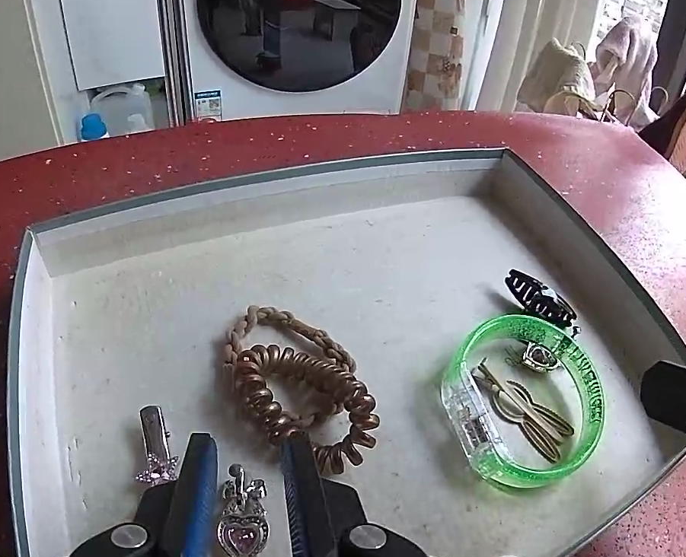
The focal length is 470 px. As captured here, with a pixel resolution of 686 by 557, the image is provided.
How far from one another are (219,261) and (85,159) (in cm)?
15.9

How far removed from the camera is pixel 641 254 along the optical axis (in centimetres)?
30.4

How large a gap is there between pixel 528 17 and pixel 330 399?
1186 mm

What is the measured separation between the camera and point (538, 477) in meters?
0.16

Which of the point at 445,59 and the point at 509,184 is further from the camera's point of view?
the point at 445,59

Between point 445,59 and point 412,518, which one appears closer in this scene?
point 412,518

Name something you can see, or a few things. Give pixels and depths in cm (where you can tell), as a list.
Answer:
- tan braided band [285,328]
- pink heart stone [244,526]: 14.0 cm
- coiled bronze spiral hair tie [308,408]
- pink star [156,446]: 15.3 cm

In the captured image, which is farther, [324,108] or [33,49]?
[324,108]

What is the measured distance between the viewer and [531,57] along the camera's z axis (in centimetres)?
103.6

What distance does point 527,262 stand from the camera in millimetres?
264

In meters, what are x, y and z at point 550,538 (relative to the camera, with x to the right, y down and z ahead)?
(0.088, 0.098, 0.154)

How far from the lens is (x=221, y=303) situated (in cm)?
21.3

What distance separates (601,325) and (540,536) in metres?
0.13

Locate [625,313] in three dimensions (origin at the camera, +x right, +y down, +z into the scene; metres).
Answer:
(0.158, 0.015, 0.226)

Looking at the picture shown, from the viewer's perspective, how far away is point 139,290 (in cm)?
21.3

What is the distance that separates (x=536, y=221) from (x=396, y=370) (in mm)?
150

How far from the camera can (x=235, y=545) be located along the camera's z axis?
13.5 centimetres

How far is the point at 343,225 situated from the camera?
10.38 inches
